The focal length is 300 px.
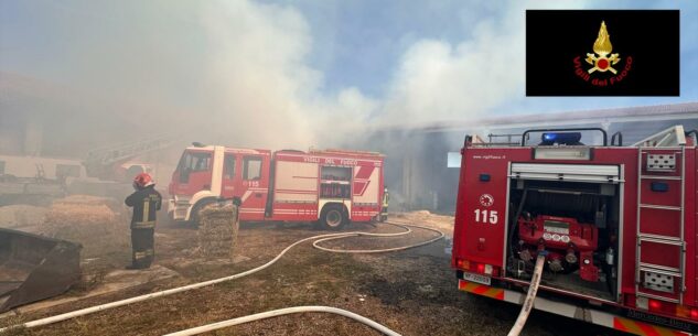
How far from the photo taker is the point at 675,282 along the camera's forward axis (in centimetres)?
284

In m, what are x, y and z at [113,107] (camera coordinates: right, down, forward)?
(-23.20, -5.96, 29.45)

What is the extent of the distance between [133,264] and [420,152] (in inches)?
766

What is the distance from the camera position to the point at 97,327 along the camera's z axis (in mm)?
3373

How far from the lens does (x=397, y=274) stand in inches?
229

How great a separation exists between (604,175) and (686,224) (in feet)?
2.44

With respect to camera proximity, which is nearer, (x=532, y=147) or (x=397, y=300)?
(x=532, y=147)

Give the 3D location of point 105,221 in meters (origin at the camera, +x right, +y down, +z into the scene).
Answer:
(-7.00, 1.55, 8.61)

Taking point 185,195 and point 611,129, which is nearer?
point 185,195

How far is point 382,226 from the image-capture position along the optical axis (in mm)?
12000

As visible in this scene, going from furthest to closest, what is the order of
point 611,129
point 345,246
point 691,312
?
point 611,129 > point 345,246 > point 691,312

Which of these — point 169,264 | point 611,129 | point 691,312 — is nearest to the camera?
point 691,312

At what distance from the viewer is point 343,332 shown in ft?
11.5

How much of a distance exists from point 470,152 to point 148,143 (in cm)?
2434

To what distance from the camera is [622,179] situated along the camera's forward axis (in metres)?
3.19

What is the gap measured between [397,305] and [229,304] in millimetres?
2362

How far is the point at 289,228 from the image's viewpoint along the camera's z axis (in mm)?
10555

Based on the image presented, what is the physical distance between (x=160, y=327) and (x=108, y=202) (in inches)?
473

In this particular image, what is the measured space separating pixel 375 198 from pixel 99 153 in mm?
18476

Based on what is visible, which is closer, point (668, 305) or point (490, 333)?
point (668, 305)

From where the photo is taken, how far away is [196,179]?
377 inches

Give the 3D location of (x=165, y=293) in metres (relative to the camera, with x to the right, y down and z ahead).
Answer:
(-2.62, 1.80, 4.28)

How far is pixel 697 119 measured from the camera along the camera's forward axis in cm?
1322
